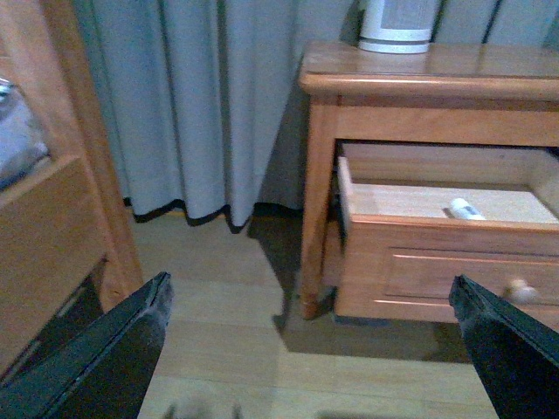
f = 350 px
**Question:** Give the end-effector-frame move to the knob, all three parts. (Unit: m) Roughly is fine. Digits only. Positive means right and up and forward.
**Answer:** (0.25, -0.19, 0.20)

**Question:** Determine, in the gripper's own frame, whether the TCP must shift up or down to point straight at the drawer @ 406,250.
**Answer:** down

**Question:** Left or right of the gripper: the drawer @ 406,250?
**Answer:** right

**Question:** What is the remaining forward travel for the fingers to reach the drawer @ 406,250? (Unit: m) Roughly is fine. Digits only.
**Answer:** 0.24

